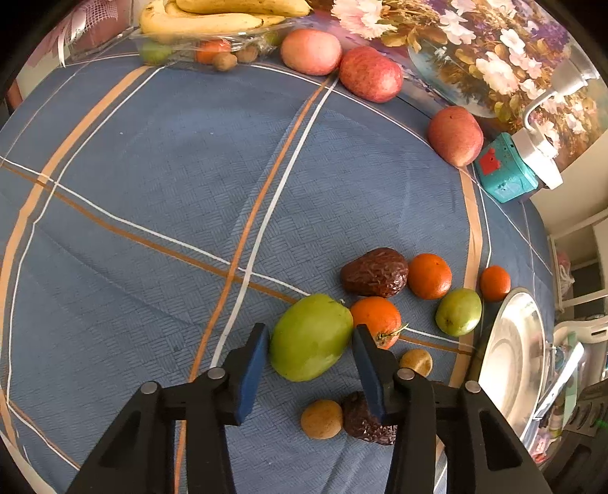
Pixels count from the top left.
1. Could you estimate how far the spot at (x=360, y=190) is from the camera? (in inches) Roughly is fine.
approximately 7 inches
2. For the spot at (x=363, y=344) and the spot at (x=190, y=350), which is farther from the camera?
the spot at (x=190, y=350)
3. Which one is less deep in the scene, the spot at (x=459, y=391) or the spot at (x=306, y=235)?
the spot at (x=459, y=391)
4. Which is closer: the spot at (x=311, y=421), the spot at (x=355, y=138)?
the spot at (x=311, y=421)
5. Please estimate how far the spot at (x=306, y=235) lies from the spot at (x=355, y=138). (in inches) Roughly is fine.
approximately 4 inches
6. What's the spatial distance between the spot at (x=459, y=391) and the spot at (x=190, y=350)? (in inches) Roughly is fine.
approximately 5 inches
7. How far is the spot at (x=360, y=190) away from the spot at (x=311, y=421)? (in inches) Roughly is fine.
approximately 7 inches
